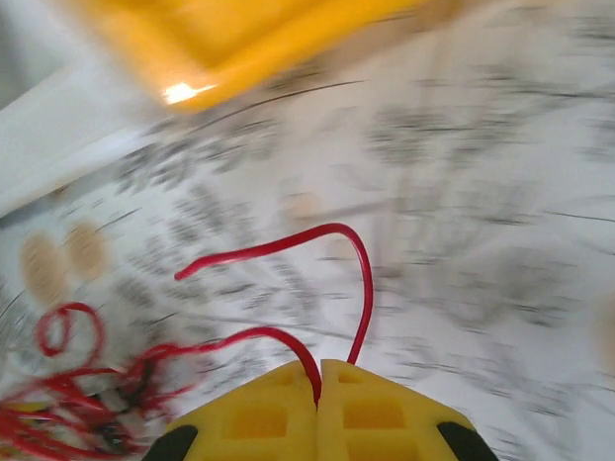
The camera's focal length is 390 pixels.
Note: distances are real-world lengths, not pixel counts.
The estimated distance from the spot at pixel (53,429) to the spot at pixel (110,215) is 10.2 cm.
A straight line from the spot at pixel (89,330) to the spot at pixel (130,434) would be 5.4 cm long.
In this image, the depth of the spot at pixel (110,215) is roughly 17.2 cm.
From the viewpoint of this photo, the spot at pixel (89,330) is 19.4 cm away.
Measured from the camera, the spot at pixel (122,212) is 16.8 cm away.
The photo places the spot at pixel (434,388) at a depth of 11.6 cm.
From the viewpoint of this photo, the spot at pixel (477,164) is 10.1 cm away.
